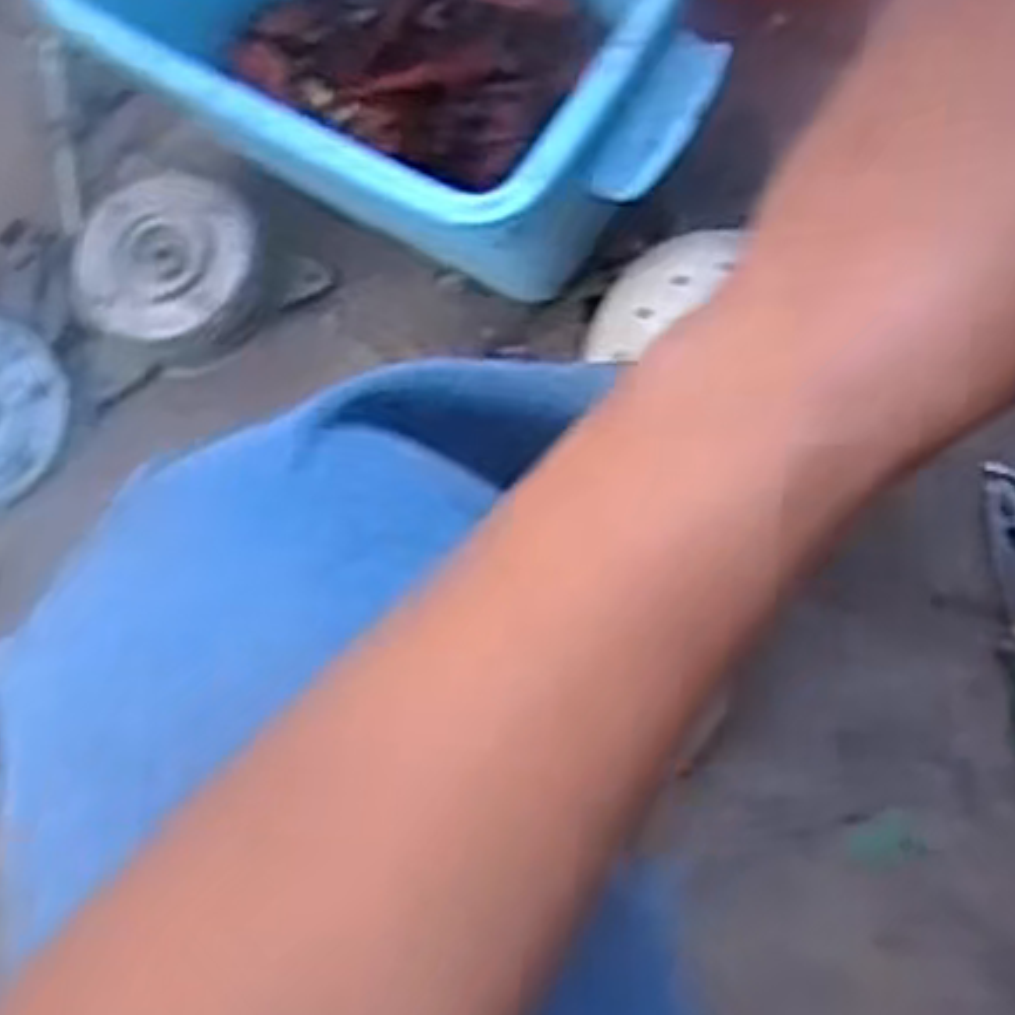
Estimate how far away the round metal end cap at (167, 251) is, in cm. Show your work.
Edge pixels: (69, 260), (263, 260)
True size ≈ 9.6 cm
Size in the image = 263 - 69 = 194 px
Focal length ≈ 1730 px
Distance from the camera = focal length · true size / size in the image = 1730 · 9.6 / 194 = 85.6 cm
